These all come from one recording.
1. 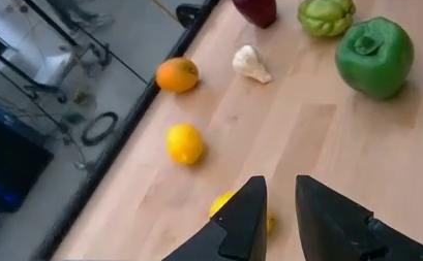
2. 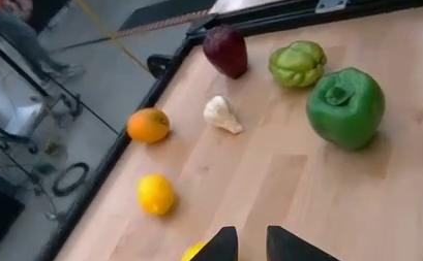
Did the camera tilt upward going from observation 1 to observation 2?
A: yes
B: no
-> A
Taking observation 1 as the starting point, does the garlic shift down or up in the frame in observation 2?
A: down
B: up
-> A
